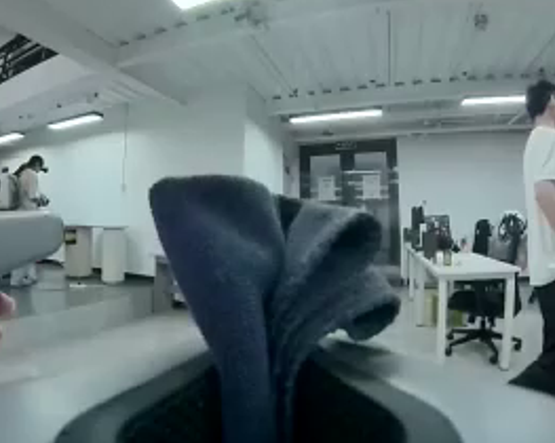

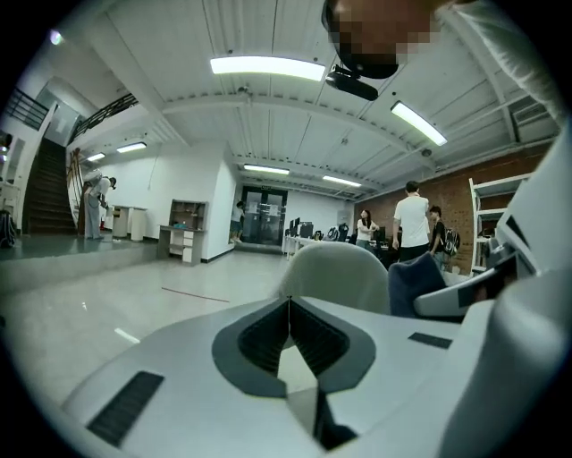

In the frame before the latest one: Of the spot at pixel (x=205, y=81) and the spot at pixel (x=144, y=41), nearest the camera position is the spot at pixel (x=144, y=41).
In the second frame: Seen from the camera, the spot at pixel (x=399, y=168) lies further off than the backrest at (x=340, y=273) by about 8.0 feet.
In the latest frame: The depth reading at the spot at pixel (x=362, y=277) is 1.1 feet.
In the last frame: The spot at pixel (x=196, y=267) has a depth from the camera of 7.3 feet.
